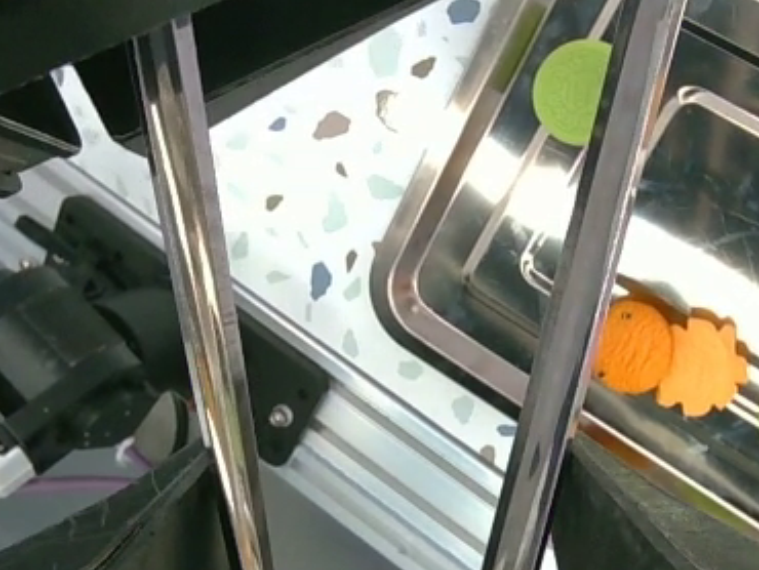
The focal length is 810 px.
1. gripper to the orange flower cookie located at (706, 374): go left or go right? Tell me briefly.
The answer is right.
2. How far is the orange flower cookie located at (706, 374) beyond where the jaws currently end, along the gripper axis? Tell me briefly.
The orange flower cookie located at (706, 374): 0.137 metres.
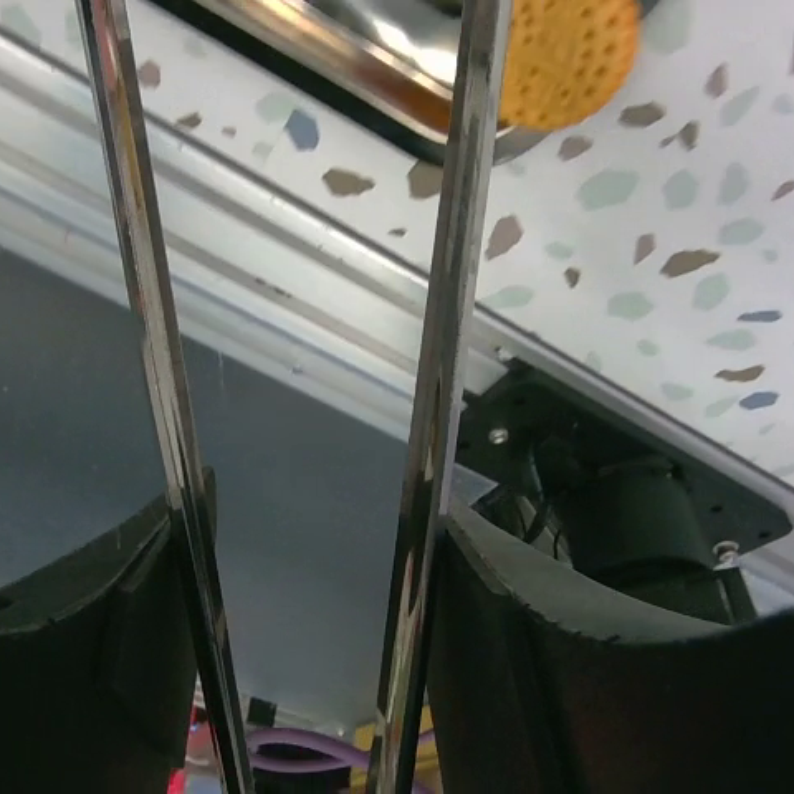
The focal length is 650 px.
3. gripper to the orange round cookie located at (573, 48): go left or go right? Tell me briefly.
The answer is right.
4. How far is the orange round cookie located at (573, 48) beyond where the jaws currently end, along the gripper axis? Tell me briefly.
The orange round cookie located at (573, 48): 0.118 metres.
